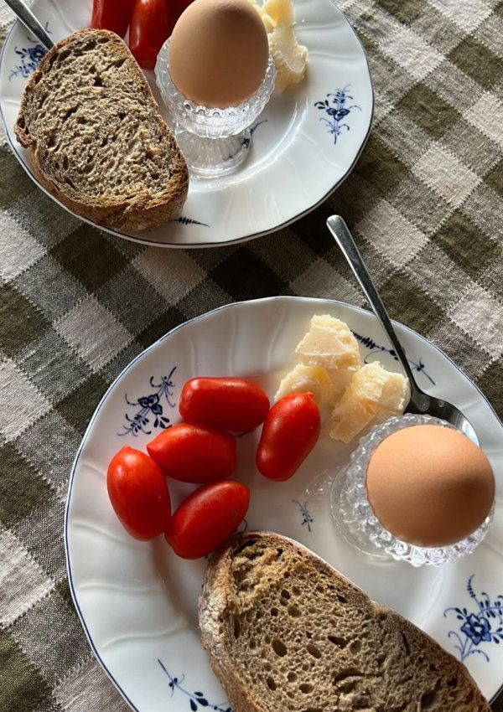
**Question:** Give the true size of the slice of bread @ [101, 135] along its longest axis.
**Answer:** Estimated 9.4 centimeters.

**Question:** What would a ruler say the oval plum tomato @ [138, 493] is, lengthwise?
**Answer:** About 4.0 centimeters, I think.

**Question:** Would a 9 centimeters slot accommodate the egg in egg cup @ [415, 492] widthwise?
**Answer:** Yep

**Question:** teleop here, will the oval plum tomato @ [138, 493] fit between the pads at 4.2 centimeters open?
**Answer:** Yep

